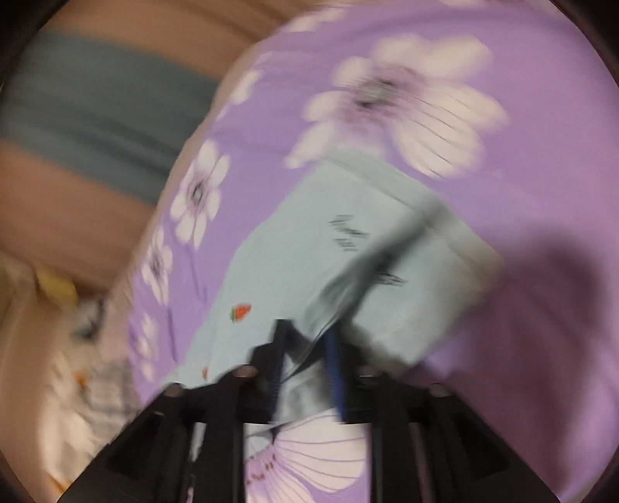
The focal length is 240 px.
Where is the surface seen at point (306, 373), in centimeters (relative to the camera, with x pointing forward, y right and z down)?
(10.5, -0.2, 5.1)

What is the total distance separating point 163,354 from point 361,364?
17.01 inches

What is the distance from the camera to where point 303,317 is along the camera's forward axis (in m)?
0.10

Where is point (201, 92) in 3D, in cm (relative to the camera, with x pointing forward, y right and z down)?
(92.2, -57.7, -92.3)

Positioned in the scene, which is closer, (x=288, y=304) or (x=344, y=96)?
(x=288, y=304)

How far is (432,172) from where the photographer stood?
91 mm

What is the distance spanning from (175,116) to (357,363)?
141.7 centimetres

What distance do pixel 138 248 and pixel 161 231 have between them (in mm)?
917

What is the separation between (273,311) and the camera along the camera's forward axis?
0.402ft

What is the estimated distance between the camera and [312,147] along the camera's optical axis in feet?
0.57

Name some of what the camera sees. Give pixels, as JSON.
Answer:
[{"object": "pants", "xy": [293, 263]}]

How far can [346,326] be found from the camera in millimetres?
99

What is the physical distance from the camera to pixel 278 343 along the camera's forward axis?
91 mm

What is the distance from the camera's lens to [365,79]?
153 millimetres

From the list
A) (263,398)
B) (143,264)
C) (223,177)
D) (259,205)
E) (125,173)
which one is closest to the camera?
(263,398)

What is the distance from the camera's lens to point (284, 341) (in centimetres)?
9.3

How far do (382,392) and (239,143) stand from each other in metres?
0.43

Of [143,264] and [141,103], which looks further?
[141,103]
